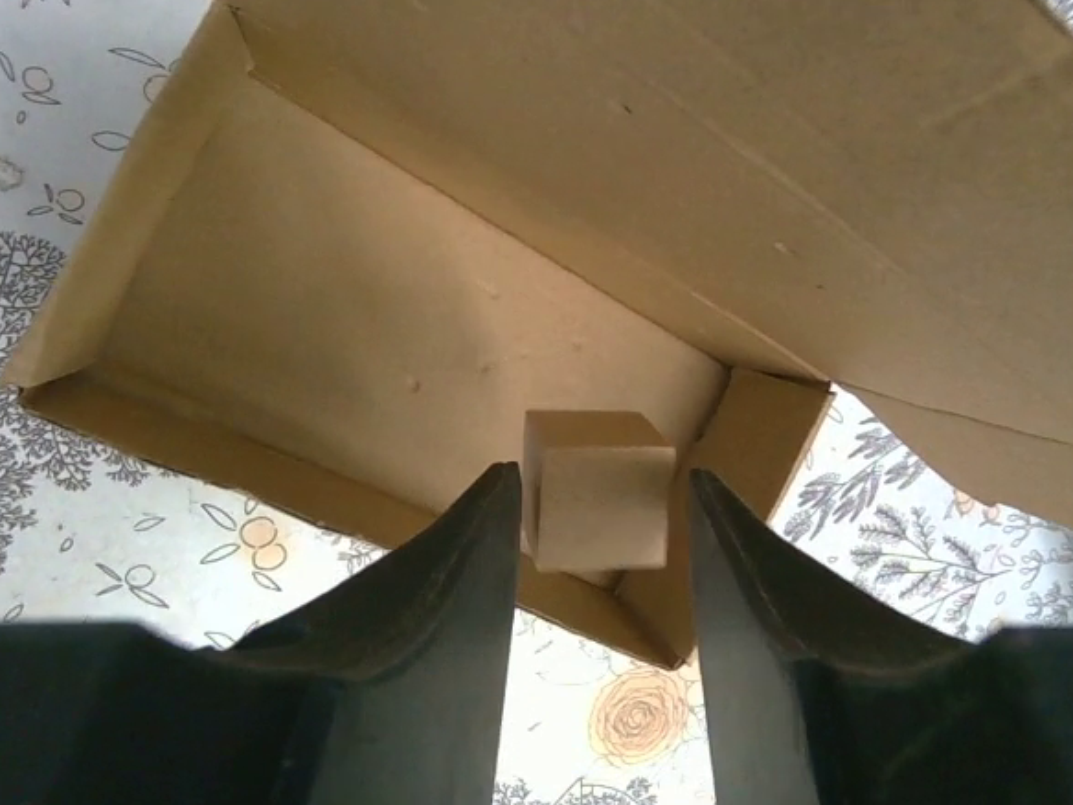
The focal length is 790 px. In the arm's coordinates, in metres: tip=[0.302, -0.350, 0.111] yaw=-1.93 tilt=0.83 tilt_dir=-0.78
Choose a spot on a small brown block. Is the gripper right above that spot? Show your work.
Small brown block: at (596, 451)
Spot straight below the gripper: (608, 481)
Offset right in the picture ≈ -0.005 m
Offset up in the picture ≈ 0.007 m
Picture right, in the arm's axes = (cos(yaw), sin(yaw)) = (cos(-1.93), sin(-1.93)) = (-0.352, -0.936)
Picture up, in the arm's axes = (-sin(yaw), cos(yaw)) = (0.936, -0.352)
Move = offset right * picture right + offset up * picture up = -0.005 * (-0.352, -0.936) + 0.007 * (0.936, -0.352) = (0.008, 0.002) m
Target = tip + move = (0.302, -0.350) + (0.008, 0.002) = (0.310, -0.348) m
Length of the move = sqrt(0.008^2 + 0.002^2) = 0.008 m
Lined up (within 0.02 m)? 0.008 < 0.02, so yes
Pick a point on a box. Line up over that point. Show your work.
Box: at (846, 160)
Spot straight below the gripper: (608, 481)
Offset right in the picture ≈ 0.004 m
Offset up in the picture ≈ 0.051 m
Picture right, in the arm's axes = (cos(yaw), sin(yaw)) = (cos(-1.93), sin(-1.93)) = (-0.352, -0.936)
Picture up, in the arm's axes = (-sin(yaw), cos(yaw)) = (0.936, -0.352)
Move = offset right * picture right + offset up * picture up = 0.004 * (-0.352, -0.936) + 0.051 * (0.936, -0.352) = (0.046, -0.022) m
Target = tip + move = (0.302, -0.350) + (0.046, -0.022) = (0.348, -0.372) m
Length of the move = sqrt(0.046^2 + (-0.022)^2) = 0.051 m
Lined up already (within 0.02 m)? 0.051 >= 0.02, so no
